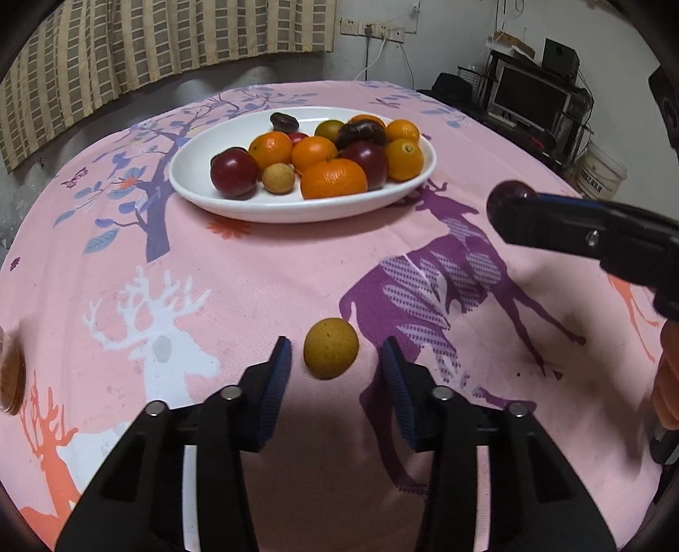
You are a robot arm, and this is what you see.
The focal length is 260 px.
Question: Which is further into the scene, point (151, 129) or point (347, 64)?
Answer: point (347, 64)

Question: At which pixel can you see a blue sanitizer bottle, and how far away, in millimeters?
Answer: no blue sanitizer bottle in view

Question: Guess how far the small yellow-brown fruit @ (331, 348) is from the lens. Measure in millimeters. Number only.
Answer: 109

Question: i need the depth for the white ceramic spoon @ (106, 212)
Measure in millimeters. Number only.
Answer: not in the image

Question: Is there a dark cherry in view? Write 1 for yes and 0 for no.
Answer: 1

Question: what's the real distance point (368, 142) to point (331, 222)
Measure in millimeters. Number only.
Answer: 72

